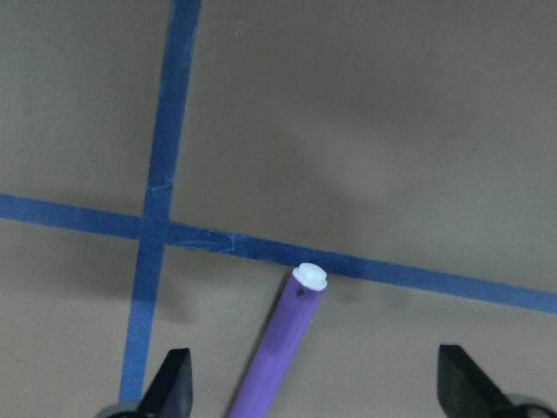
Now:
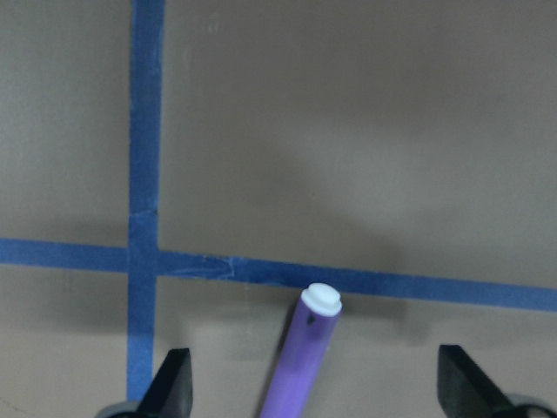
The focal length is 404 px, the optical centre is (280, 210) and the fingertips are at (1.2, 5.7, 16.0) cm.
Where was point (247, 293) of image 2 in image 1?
[244, 267]
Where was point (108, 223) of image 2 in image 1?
[127, 193]
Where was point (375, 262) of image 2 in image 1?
[359, 248]
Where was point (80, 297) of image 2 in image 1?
[92, 259]
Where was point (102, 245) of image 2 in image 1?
[119, 212]
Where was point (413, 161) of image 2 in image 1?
[399, 164]
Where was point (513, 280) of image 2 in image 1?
[474, 274]
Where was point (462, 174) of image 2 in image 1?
[439, 179]
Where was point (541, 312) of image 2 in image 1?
[496, 303]
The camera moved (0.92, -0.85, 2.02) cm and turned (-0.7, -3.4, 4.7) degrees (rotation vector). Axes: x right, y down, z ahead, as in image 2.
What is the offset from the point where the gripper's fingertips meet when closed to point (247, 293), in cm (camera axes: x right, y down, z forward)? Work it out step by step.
Match in image 1: (244, 267)
Lens distortion: small
Without the rotation = (244, 267) rotated by (0.7, 3.4, -4.7) degrees = (273, 264)
Shift in y = 264 − 293 = -29 px
Pixels from centre = 264 − 210 = 54 px
Depth = (focal length × move down − pixels from centre × move ahead) ÷ shift = (404 × (-0.85) − 54 × 2.02) ÷ (-29) = (-343.4 − 109.08) ÷ (-29) = -452.48 ÷ (-29) = 15.6 cm
Right of the camera = (x − centre x) × depth ÷ focal length = (247 − 280) × 15.6 ÷ 404 = -1.3 cm
Down from the camera = (y − centre y) × depth ÷ focal length = (293 − 210) × 15.6 ÷ 404 = 3.2 cm
From the fingertips = (right, down, depth) − fingertips = (-1.3, 3.2, 15.6) − (1.2, 5.7, 16.0) = (-2.5, -2.5, -0.4) cm
Between the fingers? no
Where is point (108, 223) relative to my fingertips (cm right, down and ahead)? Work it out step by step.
Match in image 1: (127, 193)
Lens distortion: small
Without the rotation = (127, 193) rotated by (0.7, 3.4, -4.7) degrees = (153, 200)
Shift in x = 153 − 108 = 45 px
Pixels from centre = 153 − 280 = -127 px
Depth = (focal length × move right − pixels from centre × move ahead) ÷ shift = (404 × 0.92 − (-127) × 2.02) ÷ 45 = (371.68 − (-256.54)) ÷ 45 = 628.22 ÷ 45 = 14.0 cm
Right of the camera = (x − centre x) × depth ÷ focal length = (108 − 280) × 14.0 ÷ 404 = -6.0 cm
Down from the camera = (y − centre y) × depth ÷ focal length = (223 − 210) × 14.0 ÷ 404 = 0.5 cm
From the fingertips = (right, down, depth) − fingertips = (-6.0, 0.5, 14.0) − (1.2, 5.7, 16.0) = (-7.2, -5.2, -2.0) cm
Between the fingers? no
